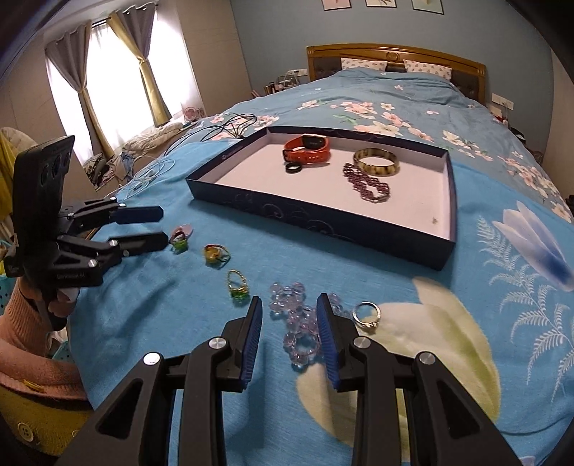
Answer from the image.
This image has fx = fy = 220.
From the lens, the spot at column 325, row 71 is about 66.8 in away.
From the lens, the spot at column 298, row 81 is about 78.9 in away.
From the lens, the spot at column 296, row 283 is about 6.3 in away.
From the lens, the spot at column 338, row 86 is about 46.6 in away.
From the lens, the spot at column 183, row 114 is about 83.3 in away.
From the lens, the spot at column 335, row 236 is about 7.2 in away.
